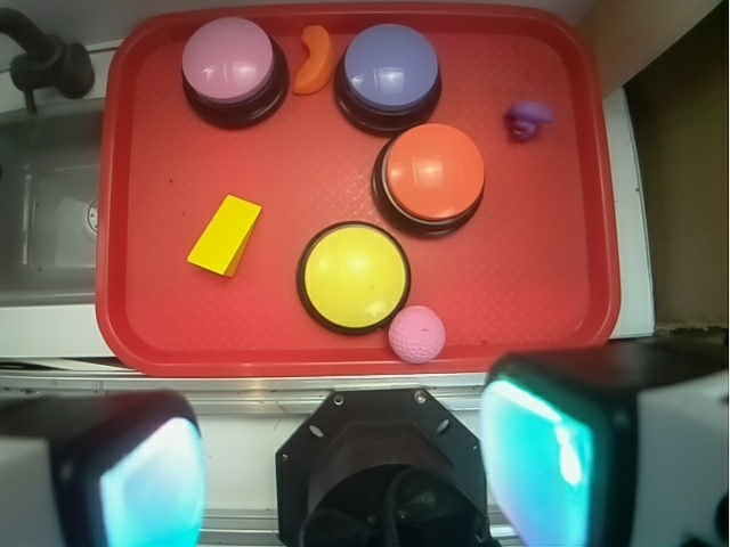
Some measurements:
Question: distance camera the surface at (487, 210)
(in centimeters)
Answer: 30.1 centimeters

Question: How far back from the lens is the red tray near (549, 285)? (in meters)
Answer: 0.297 meters

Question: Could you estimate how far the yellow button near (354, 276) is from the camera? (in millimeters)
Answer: 264 millimeters

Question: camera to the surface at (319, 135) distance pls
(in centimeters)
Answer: 30.4 centimeters

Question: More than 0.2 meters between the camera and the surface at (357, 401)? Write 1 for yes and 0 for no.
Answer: 1

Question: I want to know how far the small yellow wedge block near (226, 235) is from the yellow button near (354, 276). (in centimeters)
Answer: 10.2 centimeters

